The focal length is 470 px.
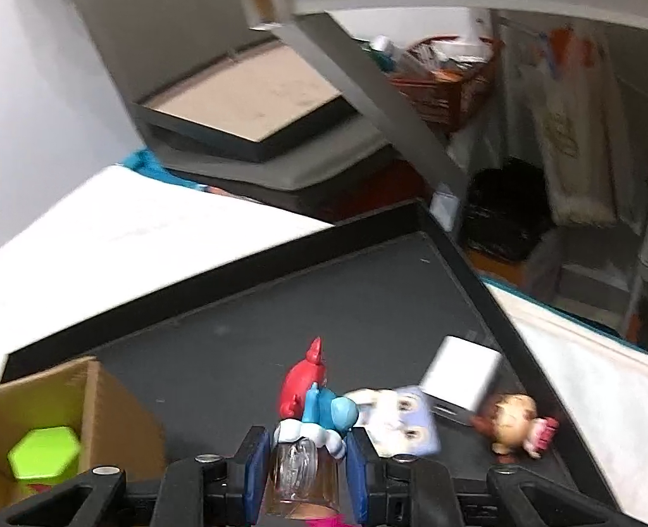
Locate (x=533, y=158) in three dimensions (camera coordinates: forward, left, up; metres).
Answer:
(0.812, -0.389, 0.206)

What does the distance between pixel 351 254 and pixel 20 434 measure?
0.983ft

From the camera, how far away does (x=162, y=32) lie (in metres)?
0.851

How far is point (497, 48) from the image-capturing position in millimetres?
619

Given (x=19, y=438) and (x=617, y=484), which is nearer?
(x=617, y=484)

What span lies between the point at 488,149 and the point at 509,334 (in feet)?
1.963

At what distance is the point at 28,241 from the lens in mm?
662

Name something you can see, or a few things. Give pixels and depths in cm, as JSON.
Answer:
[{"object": "black tray", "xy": [233, 349], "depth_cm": 35.9}, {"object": "brown-haired doll", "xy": [513, 420], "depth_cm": 23.5}, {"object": "white charger", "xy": [462, 377], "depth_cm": 27.5}, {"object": "red-and-blue figurine", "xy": [309, 396], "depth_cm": 13.7}]

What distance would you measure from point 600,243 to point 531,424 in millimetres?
724

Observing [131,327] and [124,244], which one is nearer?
[131,327]

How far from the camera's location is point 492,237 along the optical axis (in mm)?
719

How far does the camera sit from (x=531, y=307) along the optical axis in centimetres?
31.9

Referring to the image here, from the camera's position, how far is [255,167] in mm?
653

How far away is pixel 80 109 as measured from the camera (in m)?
1.515

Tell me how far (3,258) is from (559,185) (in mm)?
859

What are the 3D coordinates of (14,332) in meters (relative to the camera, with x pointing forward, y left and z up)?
(0.479, 0.373, -0.072)

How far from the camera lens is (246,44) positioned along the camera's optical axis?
97.0 cm
